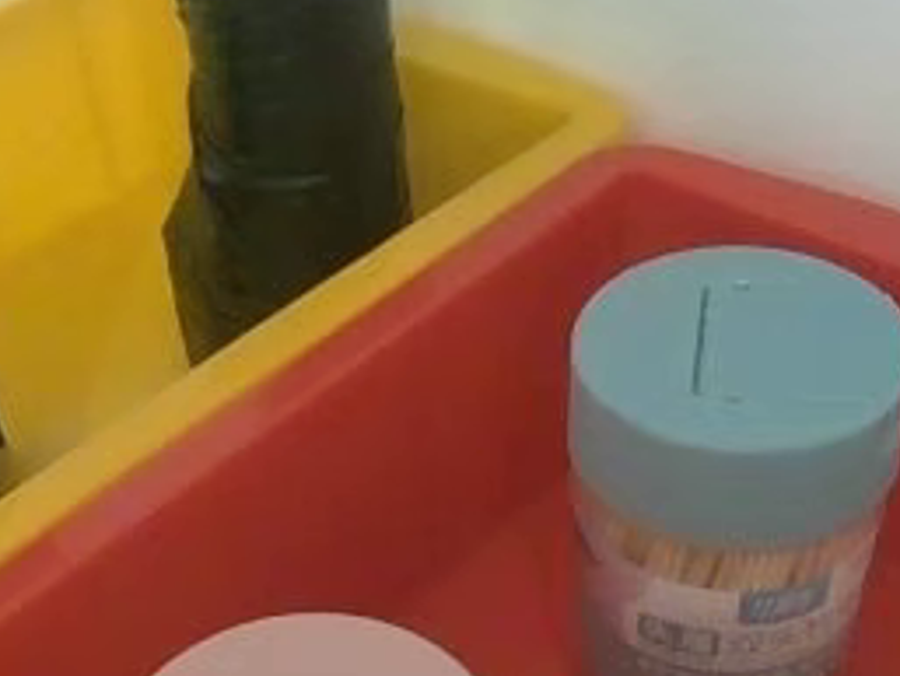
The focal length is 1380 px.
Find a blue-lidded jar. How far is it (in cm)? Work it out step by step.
Position in the image: (740, 373)
Opposite edges: (576, 509), (880, 509)
Apparent size = 880 - 576 = 304 px
True size ≈ 4.4 cm
Distance from the camera = focal length × true size / apparent size = 1380 × 4.4 / 304 = 20.0 cm
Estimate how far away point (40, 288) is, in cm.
38.8
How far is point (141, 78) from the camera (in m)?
0.398
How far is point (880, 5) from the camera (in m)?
0.248
